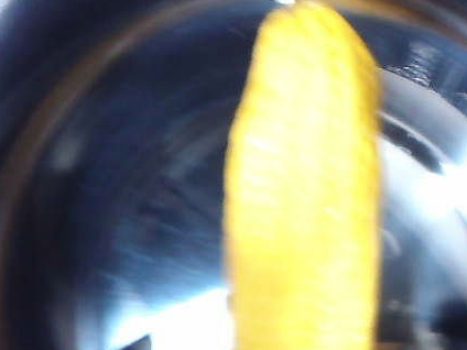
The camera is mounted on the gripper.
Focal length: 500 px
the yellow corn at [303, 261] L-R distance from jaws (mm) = 2 to the right
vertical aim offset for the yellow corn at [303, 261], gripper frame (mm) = 23 up
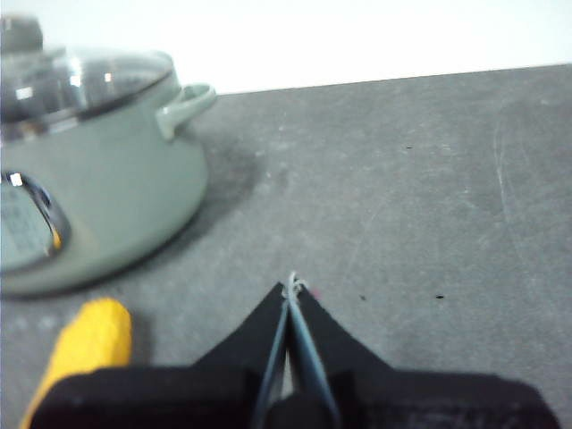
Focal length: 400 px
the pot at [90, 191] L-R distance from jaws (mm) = 144 to the left
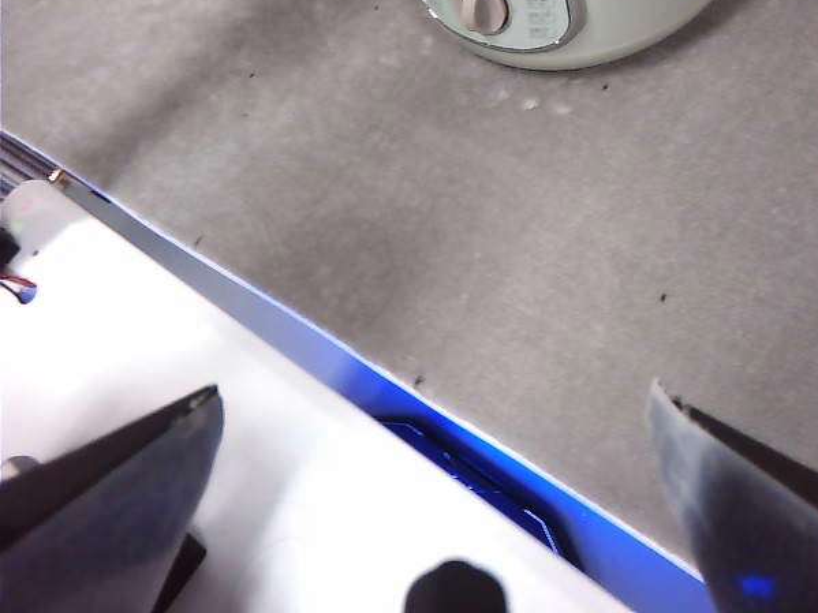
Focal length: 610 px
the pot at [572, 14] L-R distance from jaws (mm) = 77 to the right
